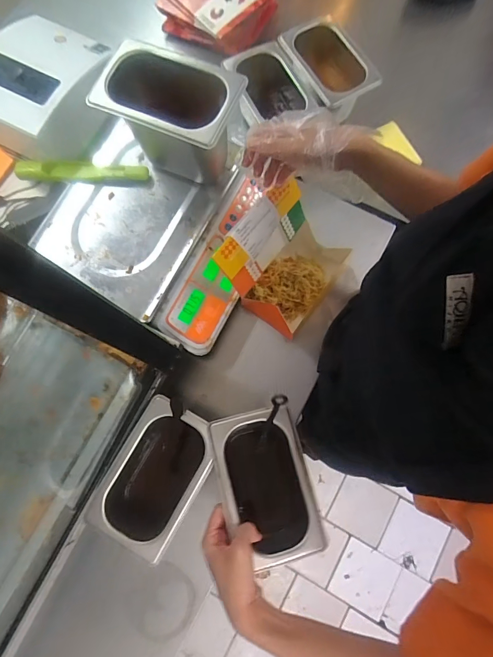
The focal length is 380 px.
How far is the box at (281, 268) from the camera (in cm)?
60.0
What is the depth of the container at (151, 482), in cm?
50.8
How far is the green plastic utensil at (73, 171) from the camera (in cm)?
59.1
